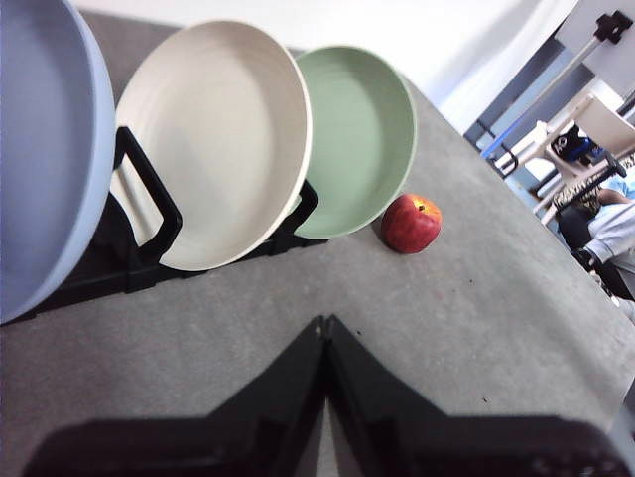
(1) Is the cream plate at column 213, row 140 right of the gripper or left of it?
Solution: Left
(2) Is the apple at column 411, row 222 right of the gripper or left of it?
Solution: Right
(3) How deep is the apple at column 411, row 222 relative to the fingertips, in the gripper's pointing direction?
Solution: 42.2 cm
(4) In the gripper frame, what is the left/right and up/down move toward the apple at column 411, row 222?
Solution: Right 10.5 cm and down 10.3 cm
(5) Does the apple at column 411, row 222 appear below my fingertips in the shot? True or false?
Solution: False
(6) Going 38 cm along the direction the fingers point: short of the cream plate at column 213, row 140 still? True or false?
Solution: False
